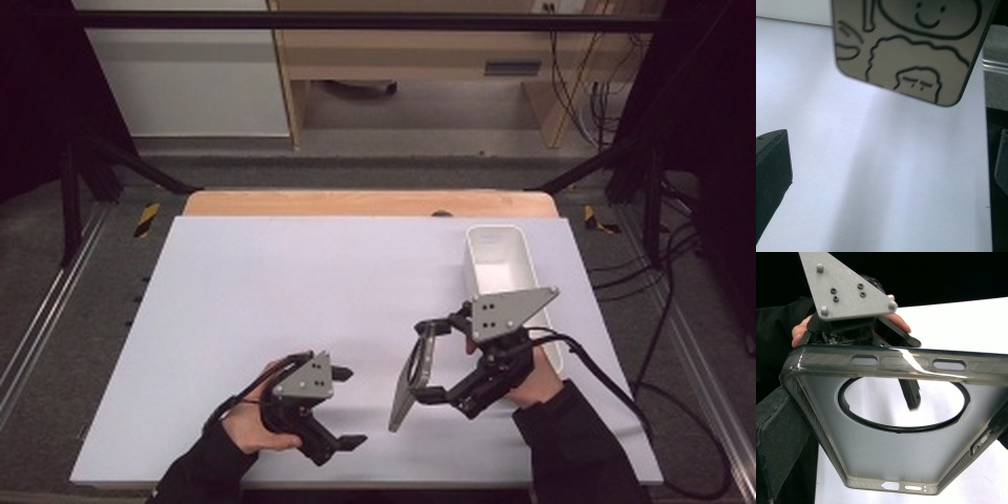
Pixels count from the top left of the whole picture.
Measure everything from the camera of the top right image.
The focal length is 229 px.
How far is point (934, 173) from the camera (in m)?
0.17
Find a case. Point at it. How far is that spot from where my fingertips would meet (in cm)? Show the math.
Where the fingertips would meet: at (889, 141), depth ≈ 11.4 cm
Case: at (909, 47), depth ≈ 11.5 cm
Forward = object depth - fingertip depth = 11.5 - 11.4 = 0.1 cm
Right of the fingertips ≈ 1.1 cm
Down from the fingertips ≈ -4.7 cm
Straight-line distance = sqrt(forward^2 + right^2 + down^2) = sqrt(0.1^2 + 1.1^2 + (-4.7)^2) = 4.8 cm
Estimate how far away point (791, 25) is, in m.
0.28
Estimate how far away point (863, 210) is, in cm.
15.9
